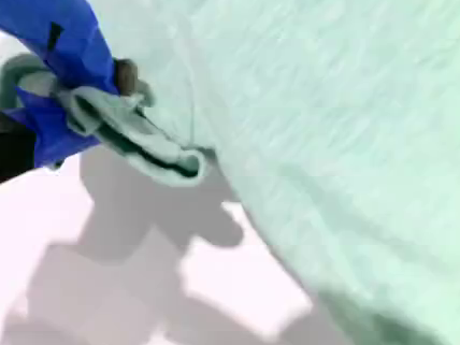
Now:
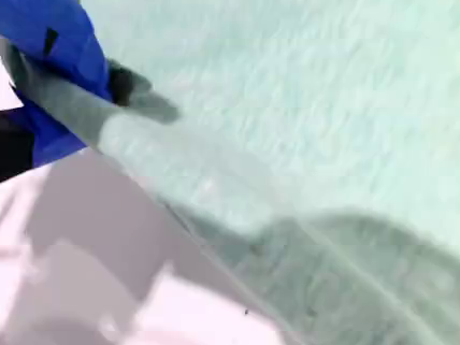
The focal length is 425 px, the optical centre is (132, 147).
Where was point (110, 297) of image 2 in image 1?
out of view
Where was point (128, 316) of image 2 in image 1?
out of view
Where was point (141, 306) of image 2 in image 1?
out of view
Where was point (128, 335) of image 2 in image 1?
out of view
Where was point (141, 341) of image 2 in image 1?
out of view
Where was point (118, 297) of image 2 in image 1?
out of view
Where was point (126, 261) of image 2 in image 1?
out of view
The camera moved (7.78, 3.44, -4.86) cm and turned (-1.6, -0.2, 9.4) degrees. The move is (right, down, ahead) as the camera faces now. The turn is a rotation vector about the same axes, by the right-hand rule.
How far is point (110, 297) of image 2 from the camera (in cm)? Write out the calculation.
Same point in image 1: out of view, so can't triangulate
Estimated depth ≈ 12.6 cm
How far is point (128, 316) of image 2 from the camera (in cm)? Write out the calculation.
Same point in image 1: out of view, so can't triangulate
Estimated depth ≈ 12.1 cm
